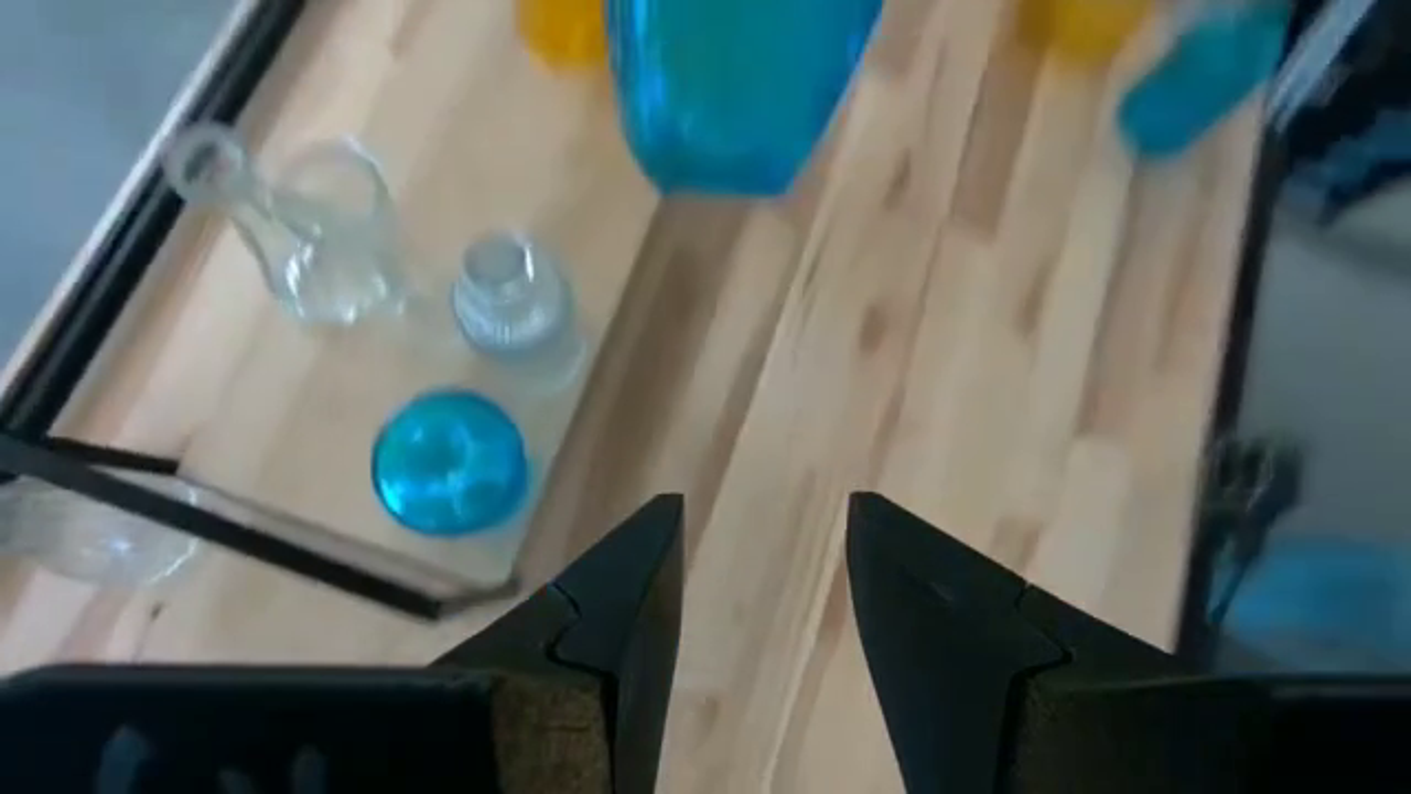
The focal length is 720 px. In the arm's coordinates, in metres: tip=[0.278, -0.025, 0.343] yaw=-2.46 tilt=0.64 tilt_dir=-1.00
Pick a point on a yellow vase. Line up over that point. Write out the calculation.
Yellow vase: pixel (580, 47)
Going straight down, the gripper lands at: (683, 591)
Offset right in the picture ≈ -0.074 m
Offset up in the picture ≈ 0.339 m
Picture right, in the arm's axes = (cos(yaw), sin(yaw)) = (cos(-2.46), sin(-2.46)) = (-0.777, -0.630)
Picture up, in the arm's axes = (-sin(yaw), cos(yaw)) = (0.630, -0.777)
Move = offset right · picture right + offset up · picture up = -0.074 · (-0.777, -0.630) + 0.339 · (0.630, -0.777) = (0.271, -0.217) m
Goal = tip + move = (0.278, -0.025) + (0.271, -0.217) = (0.549, -0.242) m
Length of the move = √(0.271² + (-0.217)²) = 0.347 m
Lined up before the move (within 0.02 m)? 0.347 ≥ 0.02, so no
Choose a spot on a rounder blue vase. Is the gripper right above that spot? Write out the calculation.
Rounder blue vase: pixel (448, 448)
Going straight down, the gripper lands at: (683, 591)
Offset right in the picture ≈ -0.113 m
Offset up in the picture ≈ 0.059 m
Picture right, in the arm's axes = (cos(yaw), sin(yaw)) = (cos(-2.46), sin(-2.46)) = (-0.777, -0.630)
Picture up, in the arm's axes = (-sin(yaw), cos(yaw)) = (0.630, -0.777)
Move = offset right · picture right + offset up · picture up = -0.113 · (-0.777, -0.630) + 0.059 · (0.630, -0.777) = (0.125, 0.025) m
Goal = tip + move = (0.278, -0.025) + (0.125, 0.025) = (0.403, 0.000) m
Length of the move = √(0.125² + 0.025²) = 0.127 m
Lined up (within 0.02 m)? 0.127 ≥ 0.02, so no
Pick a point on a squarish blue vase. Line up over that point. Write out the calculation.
Squarish blue vase: pixel (733, 67)
Going straight down, the gripper lands at: (683, 591)
Offset right in the picture ≈ -0.003 m
Offset up in the picture ≈ 0.113 m
Picture right, in the arm's axes = (cos(yaw), sin(yaw)) = (cos(-2.46), sin(-2.46)) = (-0.777, -0.630)
Picture up, in the arm's axes = (-sin(yaw), cos(yaw)) = (0.630, -0.777)
Move = offset right · picture right + offset up · picture up = -0.003 · (-0.777, -0.630) + 0.113 · (0.630, -0.777) = (0.074, -0.086) m
Goal = tip + move = (0.278, -0.025) + (0.074, -0.086) = (0.352, -0.111) m
Length of the move = √(0.074² + (-0.086)²) = 0.113 m
Lined up before the move (within 0.02 m)? 0.113 ≥ 0.02, so no
